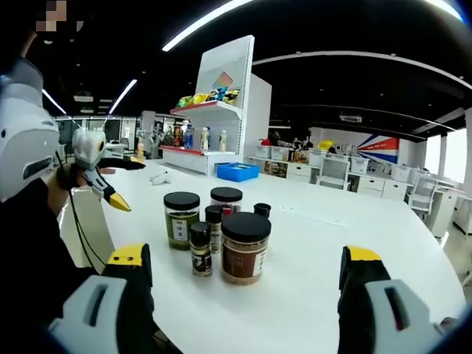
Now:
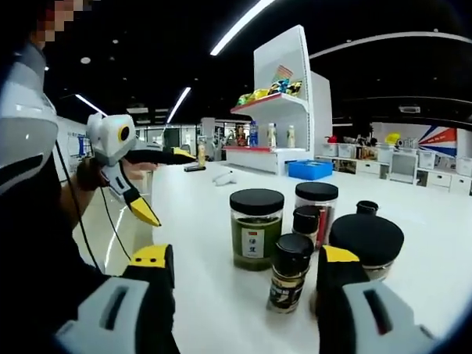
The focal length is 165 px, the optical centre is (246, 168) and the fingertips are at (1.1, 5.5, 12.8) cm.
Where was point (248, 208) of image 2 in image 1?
[176, 205]
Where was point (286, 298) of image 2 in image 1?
[201, 262]
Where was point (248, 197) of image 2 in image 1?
[177, 198]
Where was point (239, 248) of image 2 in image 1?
[171, 233]
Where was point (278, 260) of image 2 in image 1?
[191, 236]
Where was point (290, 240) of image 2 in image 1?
[199, 225]
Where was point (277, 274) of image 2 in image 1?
[193, 246]
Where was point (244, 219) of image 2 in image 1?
[174, 213]
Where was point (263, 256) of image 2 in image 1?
[187, 239]
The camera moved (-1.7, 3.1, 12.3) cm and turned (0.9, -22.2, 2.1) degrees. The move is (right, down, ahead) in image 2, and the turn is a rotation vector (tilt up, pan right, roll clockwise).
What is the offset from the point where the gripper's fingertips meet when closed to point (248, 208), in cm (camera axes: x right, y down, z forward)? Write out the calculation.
Match in image 1: (176, 205)
Lens distortion: small
With the camera's turn undone = (176, 205) rotated by (-0.9, 22.2, -2.1) degrees = (245, 206)
Shift in x = 245 - 248 = -3 px, too small to triangulate
Estimated depth ~ 21.8 cm
Right of the camera = (x - centre x) * depth / focal length = (248 - 246) * 21.8 / 165 = 0.3 cm
Down from the camera = (y - centre y) * depth / focal length = (208 - 168) * 21.8 / 165 = 5.3 cm
Offset = (right, down, depth) - fingertips = (0.3, 5.3, 21.8) - (1.1, 5.5, 12.8) = (-0.8, -0.2, 9.0) cm
Between the fingers? no
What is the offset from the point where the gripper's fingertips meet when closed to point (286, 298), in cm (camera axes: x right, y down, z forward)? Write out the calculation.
Match in image 1: (201, 262)
Lens distortion: too large to triangulate
Estimated depth ~ 13.6 cm
Right of the camera ~ 4.4 cm
Down from the camera ~ 14.2 cm
Offset = (right, down, depth) - fingertips = (4.4, 14.2, 13.6) - (1.1, 5.5, 12.8) = (3.3, 8.7, 0.8) cm
Between the fingers? no
